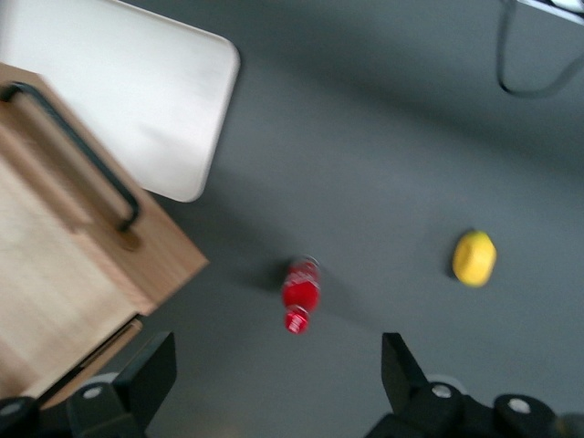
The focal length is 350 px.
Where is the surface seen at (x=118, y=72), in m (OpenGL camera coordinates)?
(-0.286, 0.236, -0.560)

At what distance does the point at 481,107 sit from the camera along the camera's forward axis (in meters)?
0.53

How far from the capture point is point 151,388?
0.388 ft

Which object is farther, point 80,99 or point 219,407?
point 219,407

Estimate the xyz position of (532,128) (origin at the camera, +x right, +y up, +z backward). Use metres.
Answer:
(0.362, 0.140, -0.534)

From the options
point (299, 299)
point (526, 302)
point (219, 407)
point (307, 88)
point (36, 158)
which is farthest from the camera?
point (219, 407)

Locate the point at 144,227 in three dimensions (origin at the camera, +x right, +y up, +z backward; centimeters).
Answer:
(-16.0, -0.9, -36.9)

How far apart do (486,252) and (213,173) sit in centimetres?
45.1

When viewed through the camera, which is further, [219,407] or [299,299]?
[219,407]

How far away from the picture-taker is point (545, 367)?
61.6 cm

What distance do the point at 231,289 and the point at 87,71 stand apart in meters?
0.43

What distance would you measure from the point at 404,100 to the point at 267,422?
0.64m

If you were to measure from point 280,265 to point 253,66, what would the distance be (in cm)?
32.9

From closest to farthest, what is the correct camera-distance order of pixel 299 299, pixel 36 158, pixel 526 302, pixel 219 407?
1. pixel 36 158
2. pixel 299 299
3. pixel 526 302
4. pixel 219 407

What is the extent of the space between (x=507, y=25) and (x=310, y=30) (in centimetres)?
28.7

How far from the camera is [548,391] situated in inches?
24.61

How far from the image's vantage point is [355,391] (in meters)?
0.66

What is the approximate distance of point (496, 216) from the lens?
567mm

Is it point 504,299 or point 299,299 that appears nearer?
point 299,299

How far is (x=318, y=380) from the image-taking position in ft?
2.15

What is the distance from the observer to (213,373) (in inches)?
26.40

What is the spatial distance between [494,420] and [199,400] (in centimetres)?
71.1

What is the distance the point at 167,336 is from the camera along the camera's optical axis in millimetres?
133
